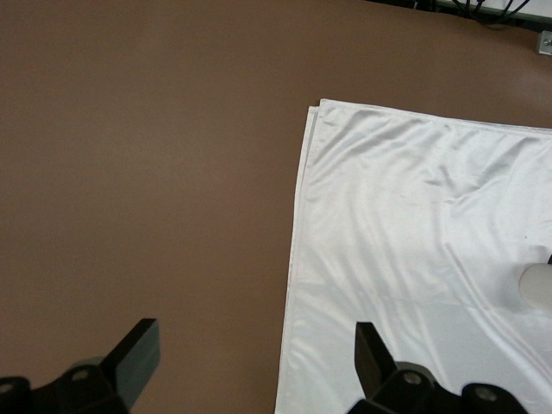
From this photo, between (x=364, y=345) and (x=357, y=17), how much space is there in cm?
63.2

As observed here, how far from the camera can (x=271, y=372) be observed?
2.063 ft

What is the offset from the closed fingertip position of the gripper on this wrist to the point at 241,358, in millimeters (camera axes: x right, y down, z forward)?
(-59, 215, 462)

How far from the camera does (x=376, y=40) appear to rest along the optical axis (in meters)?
0.61

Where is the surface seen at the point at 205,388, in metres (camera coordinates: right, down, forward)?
(-0.138, 0.336, 0.627)

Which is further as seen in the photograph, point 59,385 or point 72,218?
point 72,218

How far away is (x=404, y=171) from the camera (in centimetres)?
61.7

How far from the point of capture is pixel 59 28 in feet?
1.94

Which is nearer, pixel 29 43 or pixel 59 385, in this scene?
pixel 59 385

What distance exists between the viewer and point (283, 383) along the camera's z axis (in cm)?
63.0

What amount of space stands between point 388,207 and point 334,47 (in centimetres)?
30.9

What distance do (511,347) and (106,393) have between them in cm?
76.7

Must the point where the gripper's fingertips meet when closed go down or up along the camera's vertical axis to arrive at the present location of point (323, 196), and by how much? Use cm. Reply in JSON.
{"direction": "up", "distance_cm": 8.9}

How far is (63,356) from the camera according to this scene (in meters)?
0.61

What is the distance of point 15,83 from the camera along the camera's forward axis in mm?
592

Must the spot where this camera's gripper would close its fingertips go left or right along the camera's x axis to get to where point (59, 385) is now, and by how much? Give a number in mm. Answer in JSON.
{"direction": "left", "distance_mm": 56}

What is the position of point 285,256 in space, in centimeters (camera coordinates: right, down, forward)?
(1.3, 8.5, 62.0)

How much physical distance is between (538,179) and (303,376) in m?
0.58

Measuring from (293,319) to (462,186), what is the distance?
40.2cm

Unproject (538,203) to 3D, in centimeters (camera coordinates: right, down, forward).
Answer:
(49.1, -1.3, 62.6)

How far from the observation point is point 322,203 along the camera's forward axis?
617 millimetres

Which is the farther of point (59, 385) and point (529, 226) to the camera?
point (529, 226)

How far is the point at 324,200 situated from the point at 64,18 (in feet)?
1.86

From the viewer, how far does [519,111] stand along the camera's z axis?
618mm

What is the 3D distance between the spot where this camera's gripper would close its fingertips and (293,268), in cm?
46.0
